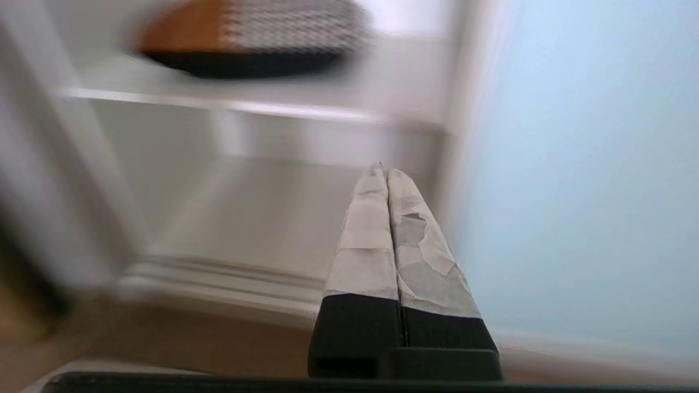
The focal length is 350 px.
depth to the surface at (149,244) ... 35.4 inches
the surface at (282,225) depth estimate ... 40.0 inches
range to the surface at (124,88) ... 26.5 inches
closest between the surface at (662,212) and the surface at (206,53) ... the surface at (662,212)
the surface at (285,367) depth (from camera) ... 30.7 inches
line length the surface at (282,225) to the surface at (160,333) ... 15.9 inches
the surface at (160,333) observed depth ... 33.3 inches
